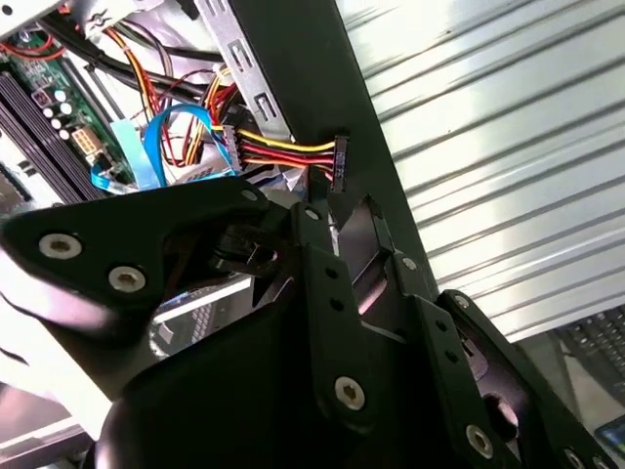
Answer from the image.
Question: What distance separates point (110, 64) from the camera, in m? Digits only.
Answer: 0.254

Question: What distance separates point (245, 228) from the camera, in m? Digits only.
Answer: 0.108

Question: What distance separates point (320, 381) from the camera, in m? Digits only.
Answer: 0.065

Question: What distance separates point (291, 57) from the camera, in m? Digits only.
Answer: 0.151

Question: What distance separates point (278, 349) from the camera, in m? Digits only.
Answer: 0.077

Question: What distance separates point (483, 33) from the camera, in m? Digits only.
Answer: 0.311

